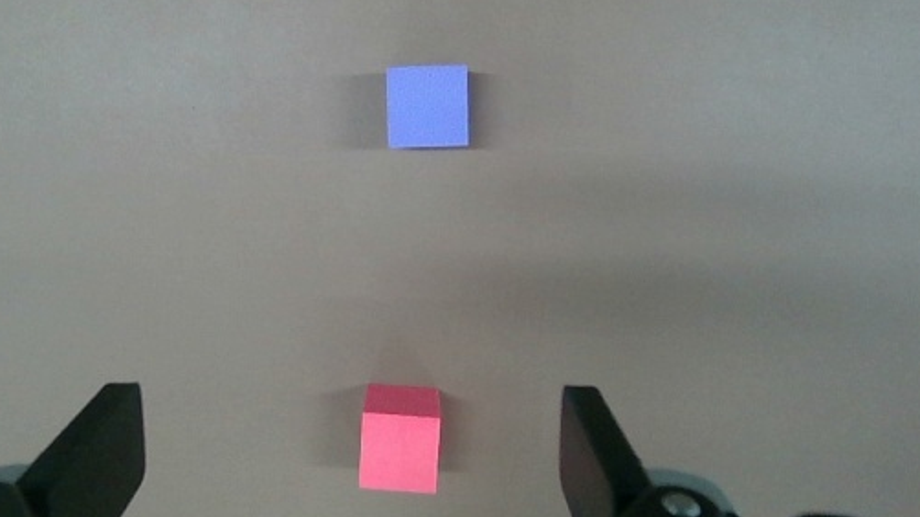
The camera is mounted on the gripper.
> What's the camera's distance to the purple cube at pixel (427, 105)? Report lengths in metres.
Looks like 0.534 m.
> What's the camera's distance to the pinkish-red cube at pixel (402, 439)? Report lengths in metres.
Looks like 0.548 m.
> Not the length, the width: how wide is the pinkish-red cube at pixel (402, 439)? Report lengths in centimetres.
6.2 cm wide.
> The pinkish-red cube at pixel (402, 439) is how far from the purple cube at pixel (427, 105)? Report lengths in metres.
Straight line: 0.258 m.
